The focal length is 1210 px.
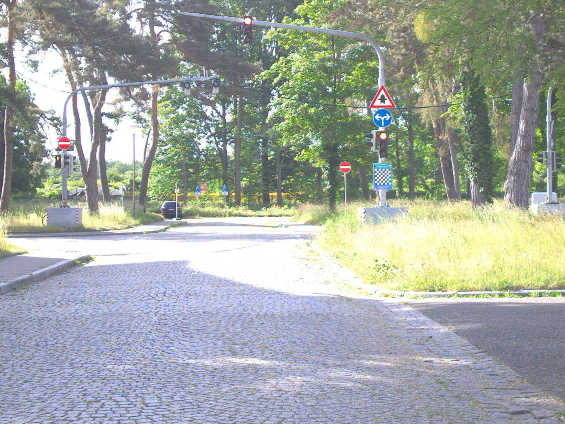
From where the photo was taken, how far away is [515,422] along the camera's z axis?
8.61 meters

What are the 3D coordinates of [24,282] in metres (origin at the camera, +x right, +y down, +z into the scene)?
(-4.51, 1.23, 21.08)

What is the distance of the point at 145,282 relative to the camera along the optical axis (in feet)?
70.3

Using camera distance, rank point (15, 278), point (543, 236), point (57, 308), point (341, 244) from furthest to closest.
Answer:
point (341, 244) → point (543, 236) → point (15, 278) → point (57, 308)

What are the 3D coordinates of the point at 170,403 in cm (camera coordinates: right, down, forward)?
(-82, 139, 883)

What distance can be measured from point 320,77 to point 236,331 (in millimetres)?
55751

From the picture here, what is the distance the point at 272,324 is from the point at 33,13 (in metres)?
51.5

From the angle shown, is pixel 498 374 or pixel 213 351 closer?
pixel 498 374

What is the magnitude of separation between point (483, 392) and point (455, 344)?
3146 mm

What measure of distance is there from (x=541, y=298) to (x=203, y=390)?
10065 millimetres

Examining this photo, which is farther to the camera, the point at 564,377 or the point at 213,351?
the point at 213,351

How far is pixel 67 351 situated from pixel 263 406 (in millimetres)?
3541

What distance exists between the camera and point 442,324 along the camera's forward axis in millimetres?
14752

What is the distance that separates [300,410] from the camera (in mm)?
8575

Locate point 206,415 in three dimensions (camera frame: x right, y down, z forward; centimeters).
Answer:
(-53, 141, 844)

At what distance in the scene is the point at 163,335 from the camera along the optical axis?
12986mm

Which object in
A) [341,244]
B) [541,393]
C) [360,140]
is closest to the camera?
[541,393]

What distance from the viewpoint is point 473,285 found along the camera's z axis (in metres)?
19.0

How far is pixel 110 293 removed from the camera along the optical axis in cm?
1911

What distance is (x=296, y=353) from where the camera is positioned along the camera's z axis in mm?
11602

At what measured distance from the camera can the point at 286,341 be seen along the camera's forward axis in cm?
1257

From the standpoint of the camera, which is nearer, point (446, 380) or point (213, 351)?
point (446, 380)

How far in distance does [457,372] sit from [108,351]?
3.35m
